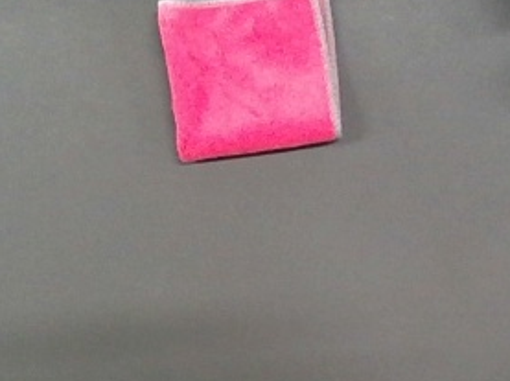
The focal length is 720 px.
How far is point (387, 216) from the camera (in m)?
0.548
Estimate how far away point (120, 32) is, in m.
0.525
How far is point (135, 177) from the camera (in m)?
0.545
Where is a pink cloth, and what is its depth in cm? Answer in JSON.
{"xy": [249, 46], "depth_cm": 51.2}
